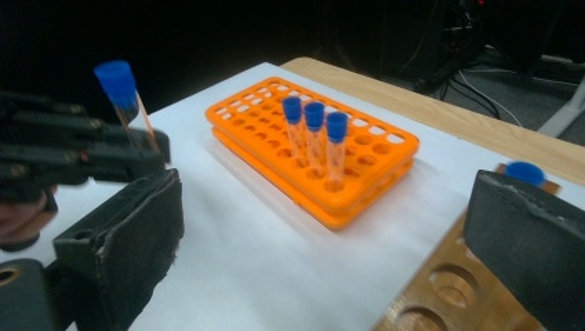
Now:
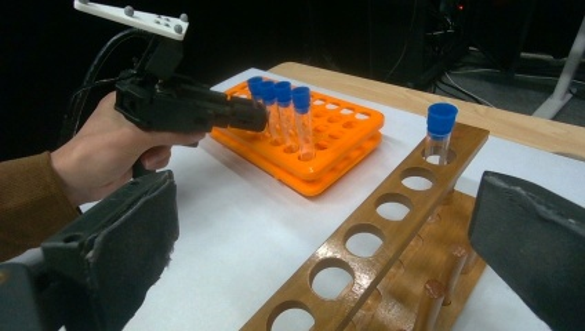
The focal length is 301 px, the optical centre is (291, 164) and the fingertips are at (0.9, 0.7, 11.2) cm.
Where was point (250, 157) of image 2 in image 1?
[265, 173]
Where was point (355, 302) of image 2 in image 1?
out of view
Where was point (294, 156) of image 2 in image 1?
[320, 183]
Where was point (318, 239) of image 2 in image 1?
[340, 281]
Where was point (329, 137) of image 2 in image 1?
[358, 162]
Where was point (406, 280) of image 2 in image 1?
out of view
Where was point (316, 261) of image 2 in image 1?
out of view
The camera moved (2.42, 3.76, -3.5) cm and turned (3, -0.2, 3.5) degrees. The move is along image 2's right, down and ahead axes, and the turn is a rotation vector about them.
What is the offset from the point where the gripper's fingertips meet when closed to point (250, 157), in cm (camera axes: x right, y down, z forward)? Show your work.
Match in image 1: (265, 173)
Lens distortion: small
Without the rotation = (265, 173) rotated by (-3, 0.2, -3.5) degrees = (267, 190)
Disparity in y = 190 - 157 = 33 px
Pixels from centre = 190 - 164 = 26 px
Depth = (focal length · move down - pixels from centre · move ahead) / disparity = (301 · 3.76 - 26 · (-3.5)) / 33 = (1131.76 - (-91)) / 33 = 1222.76 / 33 = 37.1 cm
Right of the camera = (x - centre x) · depth / focal length = (250 - 291) · 37.1 / 301 = -5.1 cm
Down from the camera = (y - centre y) · depth / focal length = (157 - 164) · 37.1 / 301 = -0.9 cm
From the fingertips = (right, down, depth) - fingertips = (-5.1, -0.9, 37.1) - (0.9, 0.7, 11.2) = (-6.0, -1.6, 25.9) cm
Would the fingertips close on that exact spot? no
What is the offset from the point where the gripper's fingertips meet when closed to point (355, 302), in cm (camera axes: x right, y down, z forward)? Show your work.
Match in image 1: out of view, so can't triangulate
Depth by eye ≈ 14.0 cm
Right of the camera = (x - centre x) · depth / focal length = (355 - 291) · 14.0 / 301 = 3.0 cm
Down from the camera = (y - centre y) · depth / focal length = (302 - 164) · 14.0 / 301 = 6.4 cm
From the fingertips = (right, down, depth) - fingertips = (3.0, 6.4, 14.0) - (0.9, 0.7, 11.2) = (2.1, 5.7, 2.8) cm
Would the fingertips close on that exact spot? no
